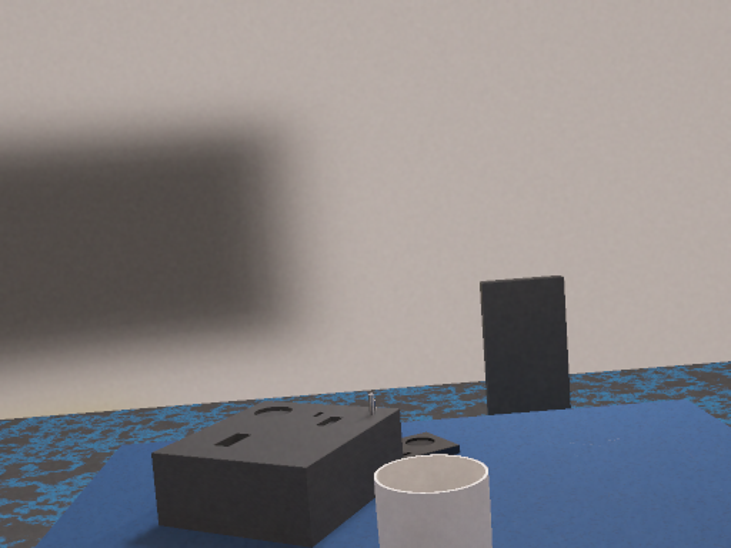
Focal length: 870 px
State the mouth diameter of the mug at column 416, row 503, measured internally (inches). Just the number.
3.0
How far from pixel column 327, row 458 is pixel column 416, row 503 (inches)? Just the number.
6.2
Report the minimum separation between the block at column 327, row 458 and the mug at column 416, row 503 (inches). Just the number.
3.1
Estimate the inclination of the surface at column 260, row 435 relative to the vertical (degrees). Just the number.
90
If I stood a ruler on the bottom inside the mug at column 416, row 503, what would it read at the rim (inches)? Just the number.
3.0
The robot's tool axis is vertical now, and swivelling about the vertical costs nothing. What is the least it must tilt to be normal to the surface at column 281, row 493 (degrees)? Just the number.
90
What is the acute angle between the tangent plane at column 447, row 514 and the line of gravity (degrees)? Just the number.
0
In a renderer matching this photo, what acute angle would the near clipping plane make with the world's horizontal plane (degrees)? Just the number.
84
